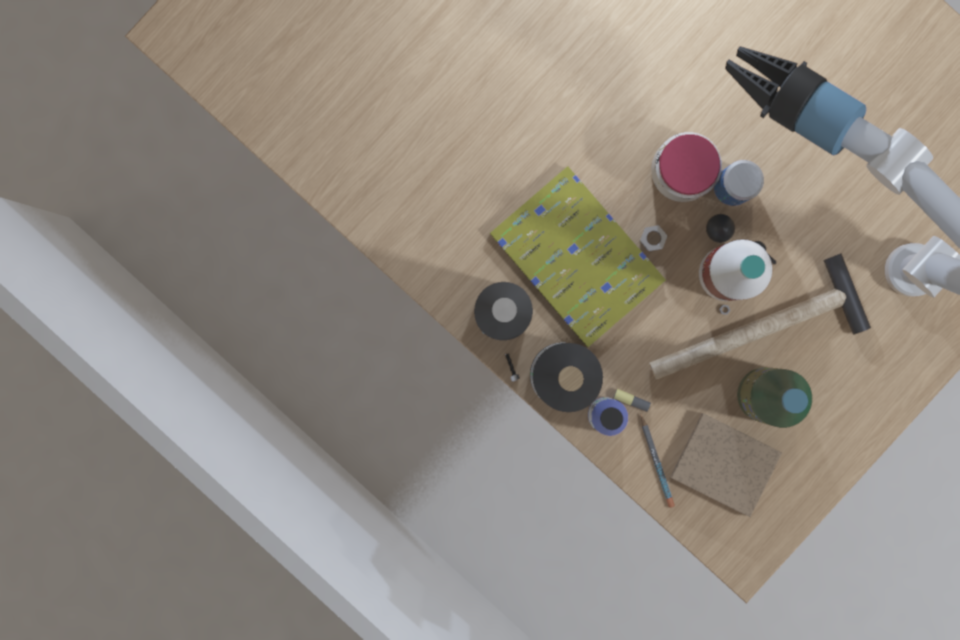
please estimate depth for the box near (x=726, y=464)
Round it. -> 3.1m.
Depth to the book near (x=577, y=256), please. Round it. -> 3.1m.
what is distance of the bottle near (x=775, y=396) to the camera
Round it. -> 2.8m.
